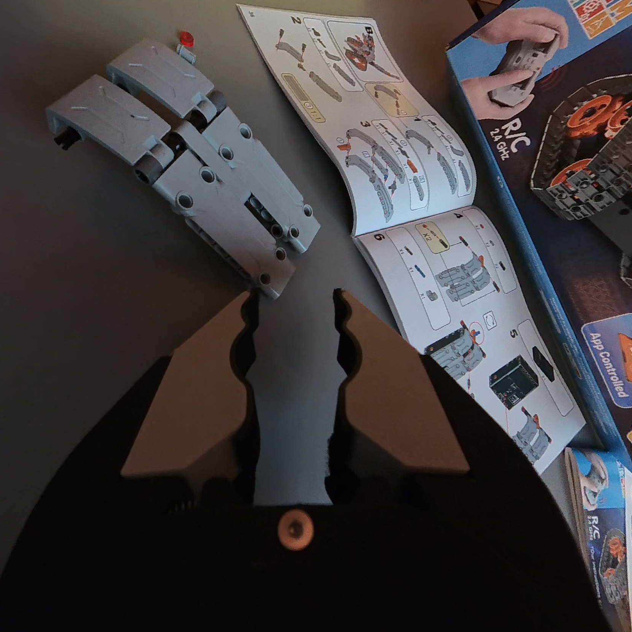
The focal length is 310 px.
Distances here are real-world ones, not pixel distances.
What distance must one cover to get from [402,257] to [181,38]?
18.3 centimetres

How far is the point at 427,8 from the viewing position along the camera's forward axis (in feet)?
1.013

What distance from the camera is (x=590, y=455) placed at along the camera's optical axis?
219 mm

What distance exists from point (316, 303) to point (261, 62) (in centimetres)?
16.6

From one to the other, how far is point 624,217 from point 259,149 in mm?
213

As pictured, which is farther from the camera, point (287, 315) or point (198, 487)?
point (287, 315)

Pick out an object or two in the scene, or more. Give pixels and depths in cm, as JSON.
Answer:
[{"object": "small red round stud", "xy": [185, 37], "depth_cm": 17.6}, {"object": "blue product box", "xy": [587, 189], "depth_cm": 19.7}, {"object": "grey panel assembly", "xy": [188, 162], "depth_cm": 12.1}, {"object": "grey table", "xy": [35, 347], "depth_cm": 11.1}, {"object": "open instruction booklet", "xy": [410, 209], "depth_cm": 20.8}]

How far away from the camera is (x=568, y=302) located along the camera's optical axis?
0.202 metres

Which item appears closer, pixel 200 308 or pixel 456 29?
pixel 200 308

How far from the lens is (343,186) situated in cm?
20.0

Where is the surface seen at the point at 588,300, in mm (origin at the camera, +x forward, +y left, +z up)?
(197, -167, 9)

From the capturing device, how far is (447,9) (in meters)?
0.325

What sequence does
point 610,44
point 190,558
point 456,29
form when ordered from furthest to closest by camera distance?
1. point 456,29
2. point 610,44
3. point 190,558

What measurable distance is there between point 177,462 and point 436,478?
0.053 meters

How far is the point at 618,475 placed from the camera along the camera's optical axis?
8.81 inches

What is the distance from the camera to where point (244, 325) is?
10.5cm

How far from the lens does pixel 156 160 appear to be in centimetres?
11.3

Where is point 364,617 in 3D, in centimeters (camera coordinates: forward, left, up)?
(4.2, -0.6, -4.1)
